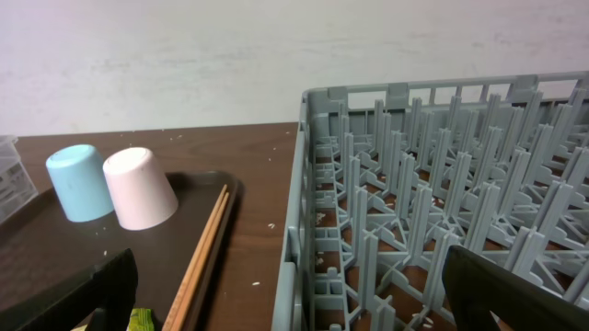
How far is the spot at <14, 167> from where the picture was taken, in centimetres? 41.2 cm
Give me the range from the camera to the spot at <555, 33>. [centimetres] 49.0 cm
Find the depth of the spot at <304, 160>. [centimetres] 28.6 cm
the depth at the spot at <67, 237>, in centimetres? 36.4 cm
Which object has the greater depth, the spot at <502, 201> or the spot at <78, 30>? the spot at <78, 30>
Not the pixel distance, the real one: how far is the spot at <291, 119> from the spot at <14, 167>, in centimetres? 44.3 cm
